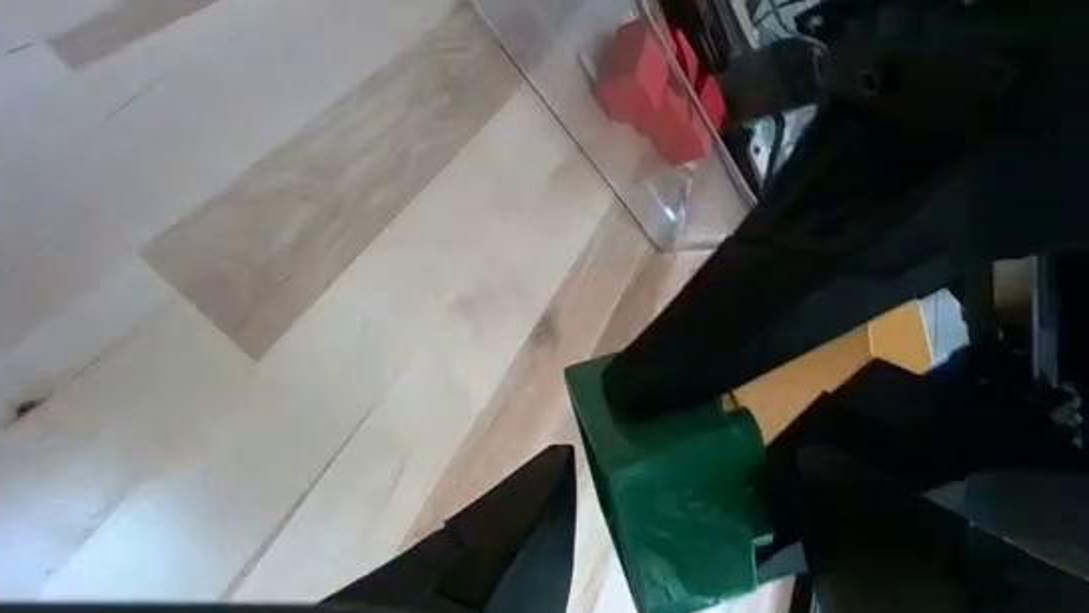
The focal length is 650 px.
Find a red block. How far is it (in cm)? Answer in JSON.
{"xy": [633, 61], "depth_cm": 40.8}
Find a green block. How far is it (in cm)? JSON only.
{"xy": [677, 461], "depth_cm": 9.0}
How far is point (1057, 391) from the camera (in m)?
0.131
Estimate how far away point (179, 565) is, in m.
0.190
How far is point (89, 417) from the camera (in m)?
0.176
